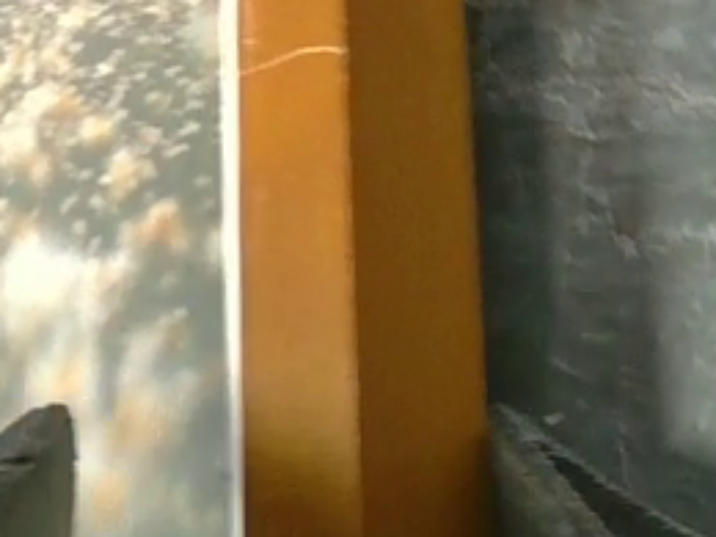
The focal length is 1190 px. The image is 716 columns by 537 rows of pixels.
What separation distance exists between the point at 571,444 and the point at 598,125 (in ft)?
0.130

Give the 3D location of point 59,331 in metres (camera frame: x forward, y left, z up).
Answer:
(0.195, 0.050, -0.011)

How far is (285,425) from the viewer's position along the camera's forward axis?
12.8 centimetres

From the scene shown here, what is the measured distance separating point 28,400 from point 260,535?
81 mm

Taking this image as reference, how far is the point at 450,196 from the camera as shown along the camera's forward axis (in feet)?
0.467

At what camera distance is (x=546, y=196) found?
0.505ft

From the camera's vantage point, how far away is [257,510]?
0.420ft

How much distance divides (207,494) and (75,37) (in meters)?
0.083

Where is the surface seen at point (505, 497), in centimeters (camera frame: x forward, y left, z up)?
(12.8, -1.6, -2.4)

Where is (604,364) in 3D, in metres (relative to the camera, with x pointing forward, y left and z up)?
(0.145, -0.029, -0.012)

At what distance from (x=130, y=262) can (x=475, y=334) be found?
63 millimetres

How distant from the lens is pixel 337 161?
0.131 metres

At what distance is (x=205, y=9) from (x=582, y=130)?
5.8 cm

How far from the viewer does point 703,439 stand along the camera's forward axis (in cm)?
13.5

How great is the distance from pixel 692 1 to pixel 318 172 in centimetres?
5.0

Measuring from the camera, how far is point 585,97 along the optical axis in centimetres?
15.2

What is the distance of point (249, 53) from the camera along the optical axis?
14.0 cm

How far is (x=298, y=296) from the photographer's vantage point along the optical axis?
0.130 meters
